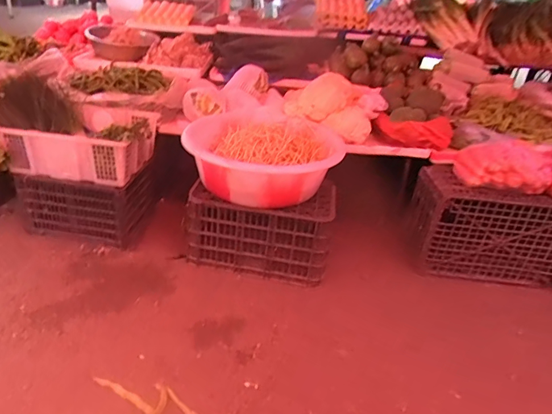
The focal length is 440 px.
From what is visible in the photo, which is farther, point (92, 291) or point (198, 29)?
point (198, 29)

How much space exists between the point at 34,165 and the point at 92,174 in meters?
0.207

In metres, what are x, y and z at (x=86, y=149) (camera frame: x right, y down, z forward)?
(-0.599, -0.180, 1.340)

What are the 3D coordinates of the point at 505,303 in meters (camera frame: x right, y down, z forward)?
(0.786, 0.334, 1.585)

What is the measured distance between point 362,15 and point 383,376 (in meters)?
2.022

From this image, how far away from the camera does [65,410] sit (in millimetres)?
964

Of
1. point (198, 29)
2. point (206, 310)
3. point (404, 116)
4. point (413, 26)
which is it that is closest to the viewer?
point (206, 310)

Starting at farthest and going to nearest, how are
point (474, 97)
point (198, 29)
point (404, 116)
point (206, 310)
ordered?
point (198, 29) > point (474, 97) > point (404, 116) > point (206, 310)

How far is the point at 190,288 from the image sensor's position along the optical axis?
1324mm

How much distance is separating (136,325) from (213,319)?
0.712 ft

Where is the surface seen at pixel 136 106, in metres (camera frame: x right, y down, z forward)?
(-0.531, -0.382, 1.635)

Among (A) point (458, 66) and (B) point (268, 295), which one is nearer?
(B) point (268, 295)

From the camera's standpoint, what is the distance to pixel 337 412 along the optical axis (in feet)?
3.540

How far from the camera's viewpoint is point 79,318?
1.251 meters

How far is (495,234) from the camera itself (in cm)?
160.5

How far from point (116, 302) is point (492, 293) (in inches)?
50.61

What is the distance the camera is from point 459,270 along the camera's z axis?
1.639 meters

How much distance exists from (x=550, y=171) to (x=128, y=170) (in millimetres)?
1412

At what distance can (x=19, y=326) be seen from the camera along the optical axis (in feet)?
3.905

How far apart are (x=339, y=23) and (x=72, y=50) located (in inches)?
55.12

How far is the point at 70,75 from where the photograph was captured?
1758mm

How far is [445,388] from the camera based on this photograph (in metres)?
1.188
